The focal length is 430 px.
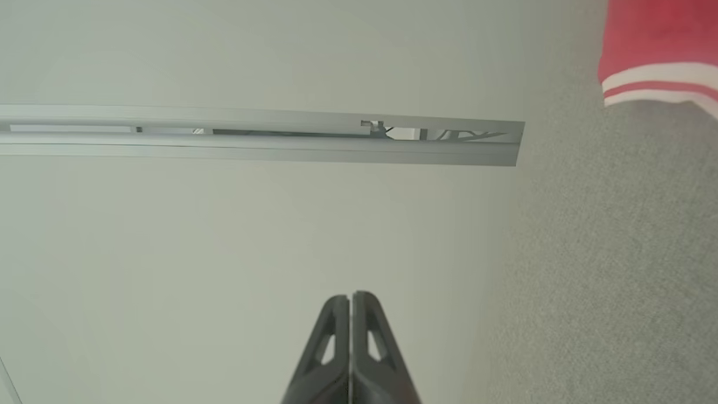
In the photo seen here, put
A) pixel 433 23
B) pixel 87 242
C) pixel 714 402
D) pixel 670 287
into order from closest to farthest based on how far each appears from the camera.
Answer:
1. pixel 714 402
2. pixel 670 287
3. pixel 433 23
4. pixel 87 242

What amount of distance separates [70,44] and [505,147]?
0.687 metres

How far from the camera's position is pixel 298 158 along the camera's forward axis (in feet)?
2.395

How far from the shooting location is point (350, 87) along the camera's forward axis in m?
0.691

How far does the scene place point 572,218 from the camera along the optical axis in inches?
11.16

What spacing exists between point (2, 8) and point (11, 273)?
478 mm

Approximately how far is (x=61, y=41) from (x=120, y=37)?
95 mm

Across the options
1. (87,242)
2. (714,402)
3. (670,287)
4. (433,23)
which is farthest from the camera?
(87,242)

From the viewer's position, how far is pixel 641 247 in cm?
21.0

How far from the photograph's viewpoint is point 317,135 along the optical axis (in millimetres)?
727

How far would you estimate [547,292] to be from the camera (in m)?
0.308

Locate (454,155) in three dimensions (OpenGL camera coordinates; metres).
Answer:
(0.153, 0.074, -0.719)

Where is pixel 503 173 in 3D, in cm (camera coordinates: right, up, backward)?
(23.3, 4.5, -72.0)

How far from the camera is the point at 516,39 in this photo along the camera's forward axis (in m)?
0.659

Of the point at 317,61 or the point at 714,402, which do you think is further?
the point at 317,61

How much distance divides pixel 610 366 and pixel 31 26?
0.846m

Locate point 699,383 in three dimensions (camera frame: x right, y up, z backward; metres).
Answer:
(0.137, -0.072, -0.165)

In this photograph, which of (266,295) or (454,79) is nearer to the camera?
(454,79)

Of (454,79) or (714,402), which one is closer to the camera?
(714,402)

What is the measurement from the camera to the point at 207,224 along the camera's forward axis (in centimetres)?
77.2

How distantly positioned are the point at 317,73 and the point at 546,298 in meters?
0.498

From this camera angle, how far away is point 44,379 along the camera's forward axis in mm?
912

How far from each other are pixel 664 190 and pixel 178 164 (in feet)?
2.284
